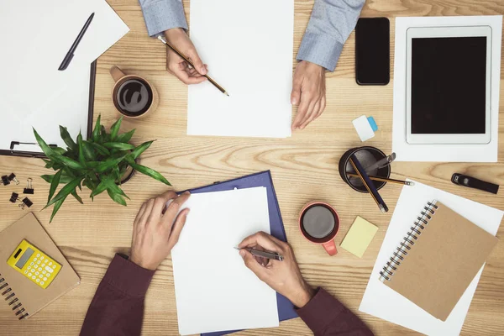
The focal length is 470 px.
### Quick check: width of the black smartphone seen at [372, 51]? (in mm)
69 mm

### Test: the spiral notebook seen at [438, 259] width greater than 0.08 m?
yes

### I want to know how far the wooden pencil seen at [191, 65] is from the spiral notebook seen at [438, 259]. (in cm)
64.0 cm

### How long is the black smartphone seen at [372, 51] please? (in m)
0.137 m

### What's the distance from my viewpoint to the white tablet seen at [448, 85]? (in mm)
948 mm

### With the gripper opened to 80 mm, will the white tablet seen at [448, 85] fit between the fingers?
no

